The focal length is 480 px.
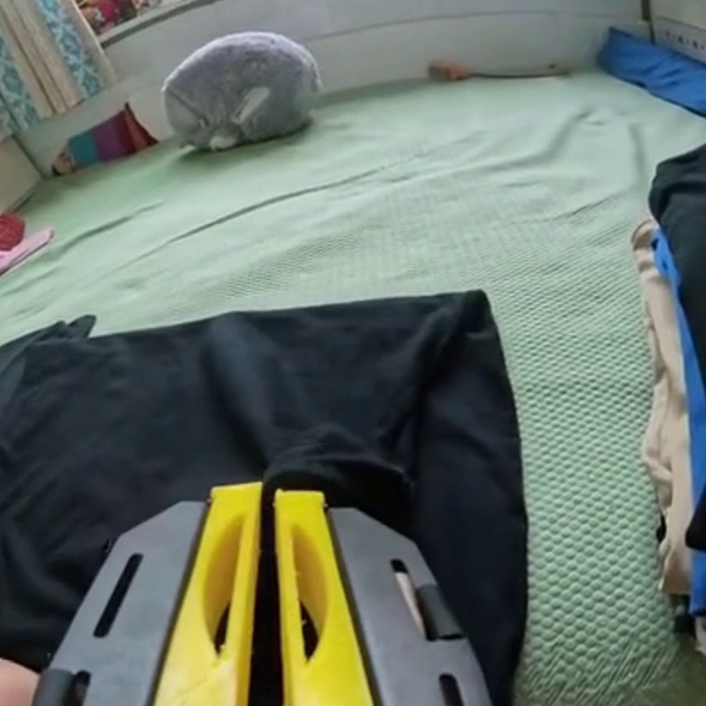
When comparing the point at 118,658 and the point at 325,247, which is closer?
the point at 118,658

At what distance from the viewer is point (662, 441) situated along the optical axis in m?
0.251

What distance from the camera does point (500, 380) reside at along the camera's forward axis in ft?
1.171

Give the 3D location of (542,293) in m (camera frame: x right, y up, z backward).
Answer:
(0.173, 0.061, -0.436)

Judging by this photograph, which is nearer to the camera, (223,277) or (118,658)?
(118,658)

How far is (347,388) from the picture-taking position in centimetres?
37.9

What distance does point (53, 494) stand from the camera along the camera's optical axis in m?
0.367

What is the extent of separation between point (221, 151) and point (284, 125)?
17.7cm

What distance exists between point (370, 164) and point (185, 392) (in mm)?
578

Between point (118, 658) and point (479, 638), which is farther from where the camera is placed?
point (479, 638)

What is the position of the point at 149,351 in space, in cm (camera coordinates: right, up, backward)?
(-21.8, 1.0, -49.5)

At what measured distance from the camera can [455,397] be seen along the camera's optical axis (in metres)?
0.351

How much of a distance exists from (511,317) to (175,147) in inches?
53.03

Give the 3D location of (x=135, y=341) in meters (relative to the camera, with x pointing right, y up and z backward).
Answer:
(-0.244, 0.024, -0.516)

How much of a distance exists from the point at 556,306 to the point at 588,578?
249 mm

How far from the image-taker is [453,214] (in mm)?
599

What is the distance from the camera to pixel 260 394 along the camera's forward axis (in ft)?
1.274

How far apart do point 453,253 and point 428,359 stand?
191 millimetres

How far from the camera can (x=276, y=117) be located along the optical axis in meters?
1.155

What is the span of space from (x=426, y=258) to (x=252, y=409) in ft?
0.861

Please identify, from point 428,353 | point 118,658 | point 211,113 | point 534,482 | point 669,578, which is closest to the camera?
point 118,658

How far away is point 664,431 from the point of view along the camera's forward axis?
0.258 metres

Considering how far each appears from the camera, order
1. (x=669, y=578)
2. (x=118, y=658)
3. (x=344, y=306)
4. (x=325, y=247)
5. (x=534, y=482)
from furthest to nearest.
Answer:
1. (x=325, y=247)
2. (x=344, y=306)
3. (x=534, y=482)
4. (x=669, y=578)
5. (x=118, y=658)
